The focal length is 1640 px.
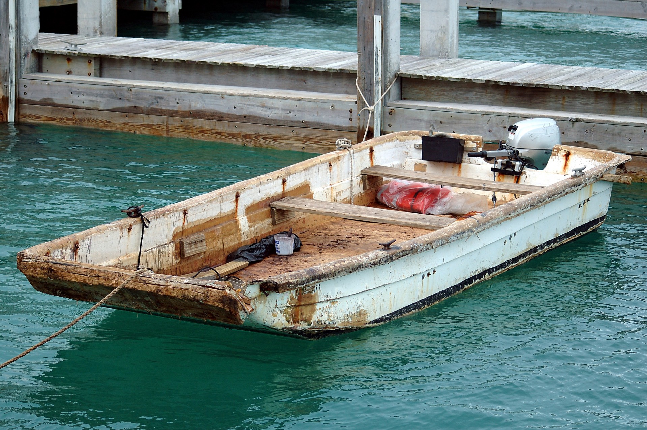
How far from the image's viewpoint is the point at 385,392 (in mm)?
10141

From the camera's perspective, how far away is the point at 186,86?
2264 cm

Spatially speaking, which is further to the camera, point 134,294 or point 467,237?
point 467,237

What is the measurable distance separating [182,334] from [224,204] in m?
1.61

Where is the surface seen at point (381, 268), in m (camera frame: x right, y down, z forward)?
(0.40, 0.37, 11.30)

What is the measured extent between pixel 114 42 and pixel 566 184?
1230 cm

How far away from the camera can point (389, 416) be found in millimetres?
9609

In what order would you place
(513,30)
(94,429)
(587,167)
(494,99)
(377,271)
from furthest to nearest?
(513,30) > (494,99) > (587,167) > (377,271) > (94,429)

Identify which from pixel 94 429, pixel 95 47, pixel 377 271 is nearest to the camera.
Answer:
pixel 94 429

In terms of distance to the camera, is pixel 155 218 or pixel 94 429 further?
pixel 155 218

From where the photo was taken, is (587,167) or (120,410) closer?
(120,410)

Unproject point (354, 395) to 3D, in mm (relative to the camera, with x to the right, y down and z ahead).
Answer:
(189, 1109, 10055)

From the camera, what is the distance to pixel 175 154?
70.0 ft

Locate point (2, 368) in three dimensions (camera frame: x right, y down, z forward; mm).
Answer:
(-2026, 967, 10344)

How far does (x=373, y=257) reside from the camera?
11000 millimetres

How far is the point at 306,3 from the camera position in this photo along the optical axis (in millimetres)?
50719

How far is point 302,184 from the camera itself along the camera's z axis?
14766 mm

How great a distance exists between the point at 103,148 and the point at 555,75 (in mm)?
5979

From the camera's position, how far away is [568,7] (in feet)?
124

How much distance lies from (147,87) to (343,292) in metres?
12.0

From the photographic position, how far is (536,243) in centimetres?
1472

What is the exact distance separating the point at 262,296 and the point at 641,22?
3590 centimetres

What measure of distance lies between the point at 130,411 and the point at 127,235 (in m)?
1.95
